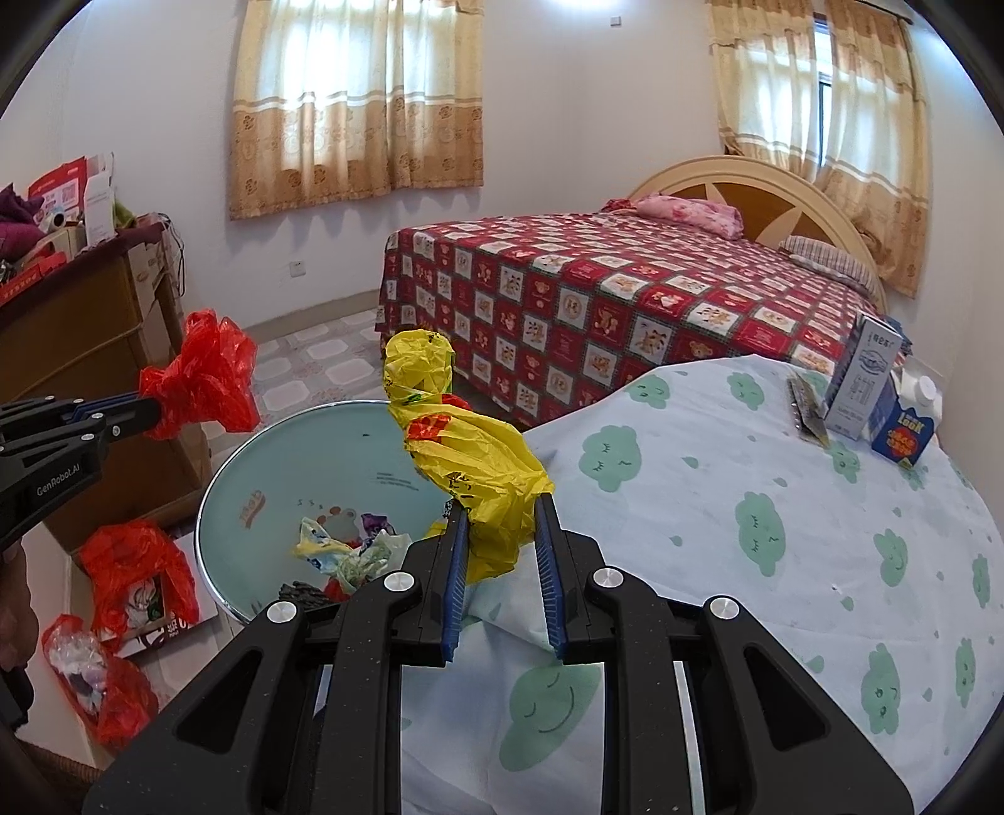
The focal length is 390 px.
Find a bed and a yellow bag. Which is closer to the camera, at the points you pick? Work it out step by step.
Bed: pixel (629, 301), depth ≈ 68.1 cm
Yellow bag: pixel (467, 461), depth ≈ 12.8 cm
Compare the depths: 12.8 < 68.1
Closer: yellow bag
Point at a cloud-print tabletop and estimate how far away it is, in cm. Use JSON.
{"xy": [753, 514], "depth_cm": 22.4}
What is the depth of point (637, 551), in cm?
19.6
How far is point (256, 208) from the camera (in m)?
1.431
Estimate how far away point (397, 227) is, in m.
2.101
